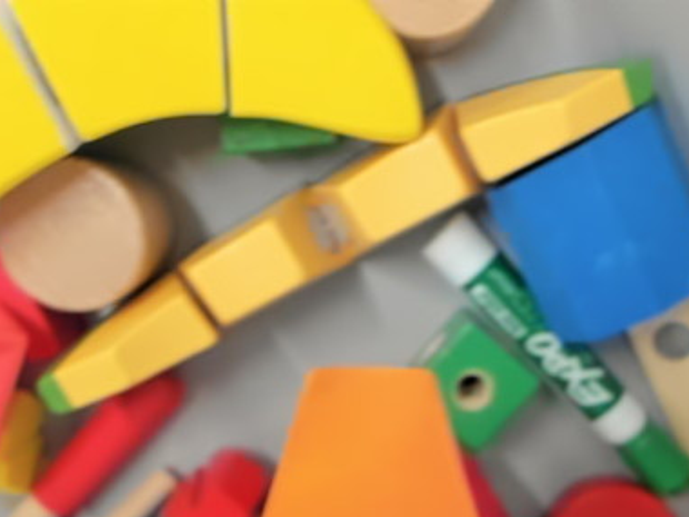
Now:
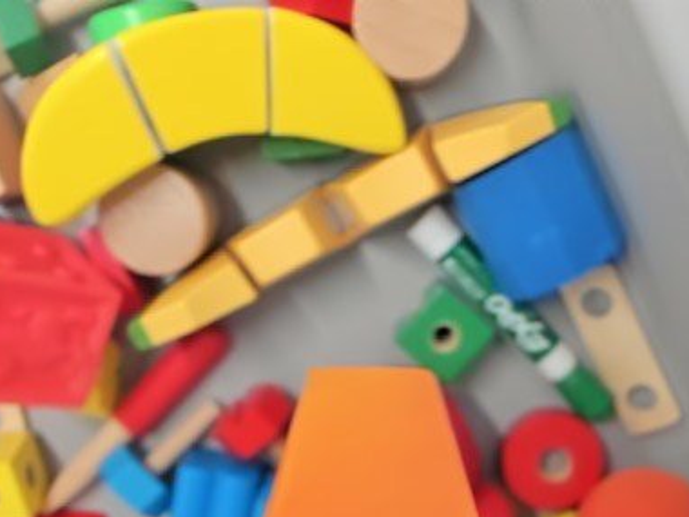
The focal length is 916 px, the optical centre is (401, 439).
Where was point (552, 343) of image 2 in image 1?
[614, 395]
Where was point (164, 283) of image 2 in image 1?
[92, 322]
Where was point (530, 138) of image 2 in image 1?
[597, 119]
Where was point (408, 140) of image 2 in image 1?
[426, 125]
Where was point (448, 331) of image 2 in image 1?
[477, 380]
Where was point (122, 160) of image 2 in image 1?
[17, 152]
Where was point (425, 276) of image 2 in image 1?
[446, 308]
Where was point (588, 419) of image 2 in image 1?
[660, 494]
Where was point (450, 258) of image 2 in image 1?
[480, 284]
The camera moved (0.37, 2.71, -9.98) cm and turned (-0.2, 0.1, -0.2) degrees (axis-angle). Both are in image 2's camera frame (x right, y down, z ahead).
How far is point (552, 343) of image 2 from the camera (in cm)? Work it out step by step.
Same point in image 1: (614, 395)
Lens distortion: small
Corrected for the turn = (614, 395) rotated by (0.2, -0.1, 0.2) degrees = (613, 393)
Disparity in x = 613 - 552 = 61 px
Pixels from centre = 613 - 401 = 212 px
Depth = (focal length · move right - pixels from centre · move ahead) / disparity = (916 · 0.37 - 212 · (-9.98)) / 61 = (338.92 - (-2115.76)) / 61 = 2454.68 / 61 = 40.2 cm
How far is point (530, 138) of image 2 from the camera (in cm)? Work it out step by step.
Same point in image 1: (597, 119)
Lens distortion: small
Corrected for the turn = (597, 119) rotated by (0.2, -0.1, 0.2) degrees = (597, 116)
Disparity in x = 597 - 530 = 67 px
Pixels from centre = 597 - 401 = 196 px
Depth = (focal length · move right - pixels from centre · move ahead) / disparity = (916 · 0.37 - 196 · (-9.98)) / 67 = (338.92 - (-1956.08)) / 67 = 2295 / 67 = 34.3 cm
